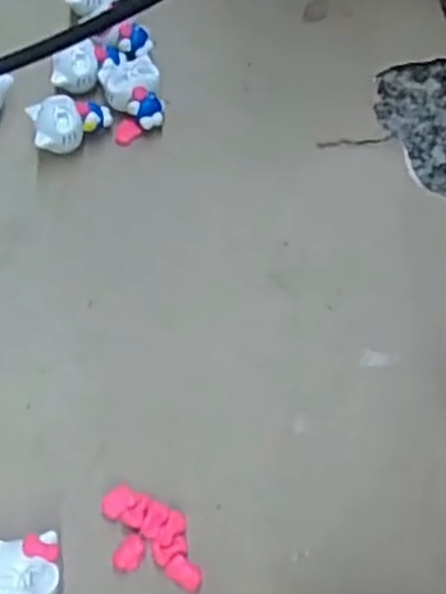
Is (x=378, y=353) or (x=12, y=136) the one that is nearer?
(x=378, y=353)

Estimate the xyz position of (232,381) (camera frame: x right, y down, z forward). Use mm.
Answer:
(3, 32, 297)

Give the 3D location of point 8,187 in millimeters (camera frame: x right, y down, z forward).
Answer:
(-94, -48, 340)

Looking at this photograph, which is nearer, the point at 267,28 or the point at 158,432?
the point at 158,432

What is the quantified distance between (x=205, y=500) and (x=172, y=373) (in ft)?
0.162

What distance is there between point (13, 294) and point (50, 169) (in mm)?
62

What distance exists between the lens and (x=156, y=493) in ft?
0.903

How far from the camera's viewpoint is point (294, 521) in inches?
10.71

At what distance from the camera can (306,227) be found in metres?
0.326

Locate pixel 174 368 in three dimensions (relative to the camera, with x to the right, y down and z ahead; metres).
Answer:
(-0.018, 0.027, 0.299)

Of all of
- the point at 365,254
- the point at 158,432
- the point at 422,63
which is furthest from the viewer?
the point at 422,63

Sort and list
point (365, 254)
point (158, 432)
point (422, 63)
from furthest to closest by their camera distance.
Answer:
point (422, 63) → point (365, 254) → point (158, 432)

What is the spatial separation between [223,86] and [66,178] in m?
0.087

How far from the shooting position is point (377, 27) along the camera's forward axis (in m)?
0.378

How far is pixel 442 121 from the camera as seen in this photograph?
13.93 inches

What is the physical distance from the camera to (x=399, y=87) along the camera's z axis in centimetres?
36.3

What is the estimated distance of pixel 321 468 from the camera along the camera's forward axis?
0.281 meters

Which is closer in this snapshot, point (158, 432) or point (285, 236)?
point (158, 432)

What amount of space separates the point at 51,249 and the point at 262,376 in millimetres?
103

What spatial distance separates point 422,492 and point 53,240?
0.173 meters

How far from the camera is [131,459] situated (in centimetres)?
28.1

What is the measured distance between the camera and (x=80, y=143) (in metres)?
0.340

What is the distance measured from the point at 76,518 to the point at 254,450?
67mm
